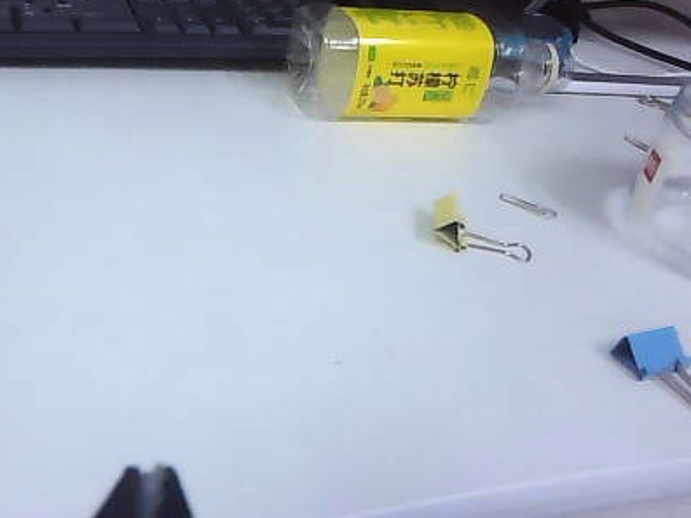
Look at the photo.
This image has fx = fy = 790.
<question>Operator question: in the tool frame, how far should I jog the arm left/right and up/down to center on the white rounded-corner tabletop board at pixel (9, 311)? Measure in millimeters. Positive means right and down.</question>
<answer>[-71, 101]</answer>
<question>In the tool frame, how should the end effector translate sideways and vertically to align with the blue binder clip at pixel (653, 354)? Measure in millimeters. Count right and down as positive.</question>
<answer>[166, 126]</answer>
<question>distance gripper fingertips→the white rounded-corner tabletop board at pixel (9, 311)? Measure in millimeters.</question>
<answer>200</answer>
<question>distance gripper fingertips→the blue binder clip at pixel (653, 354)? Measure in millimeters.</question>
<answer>267</answer>
